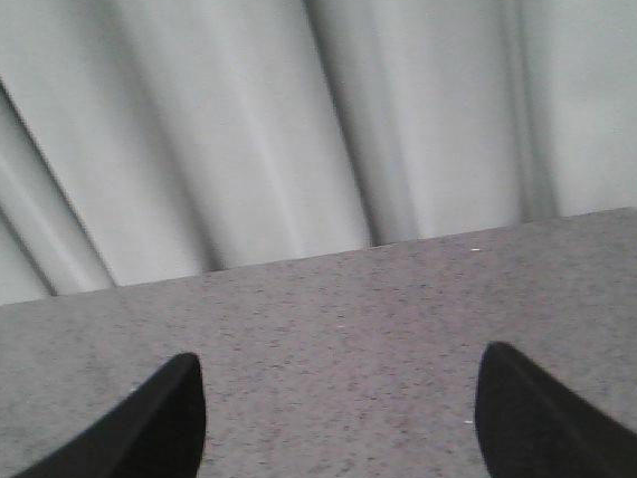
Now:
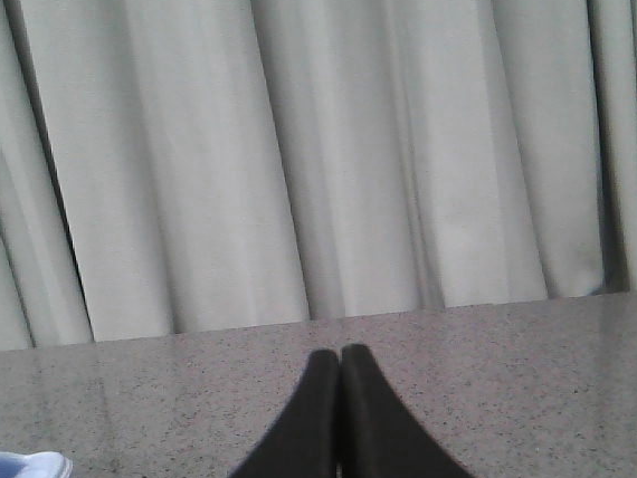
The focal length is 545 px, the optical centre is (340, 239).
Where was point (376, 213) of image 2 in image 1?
[455, 96]
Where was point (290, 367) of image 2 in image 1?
[351, 345]
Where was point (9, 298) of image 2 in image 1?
[7, 250]
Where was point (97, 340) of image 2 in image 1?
[120, 284]
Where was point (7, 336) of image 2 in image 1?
[17, 290]
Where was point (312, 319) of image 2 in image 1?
[375, 245]
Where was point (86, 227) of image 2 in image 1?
[62, 161]
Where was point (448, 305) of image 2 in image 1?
[565, 212]
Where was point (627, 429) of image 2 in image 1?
out of view
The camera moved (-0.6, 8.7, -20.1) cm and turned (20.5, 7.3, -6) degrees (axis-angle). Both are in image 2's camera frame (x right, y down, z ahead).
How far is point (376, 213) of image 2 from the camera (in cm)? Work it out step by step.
Match in image 1: (455, 96)
Lens distortion: small
Corrected for the turn = (455, 96) rotated by (-20.5, -7.3, 6) degrees = (385, 304)
Disparity in y = 304 − 213 = 91 px
Pixels from centre = 304 − 239 = 65 px
Depth = (focal length × move down − pixels from centre × move ahead) / disparity = (545 × 8.7 − 65 × (-20.1)) / 91 = (4741.5 − (-1306.5)) / 91 = 6048 / 91 = 66.5 cm
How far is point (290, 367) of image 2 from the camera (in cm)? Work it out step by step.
Match in image 1: (351, 345)
Lens distortion: small
Corrected for the turn = (351, 345) rotated by (-20.5, -7.3, 6) degrees = (253, 571)
Disparity in y = 571 − 367 = 204 px
Pixels from centre = 571 − 239 = 332 px
Depth = (focal length × move down − pixels from centre × move ahead) / disparity = (545 × 8.7 − 332 × (-20.1)) / 204 = (4741.5 − (-6673.2)) / 204 = 11414.7 / 204 = 56.0 cm
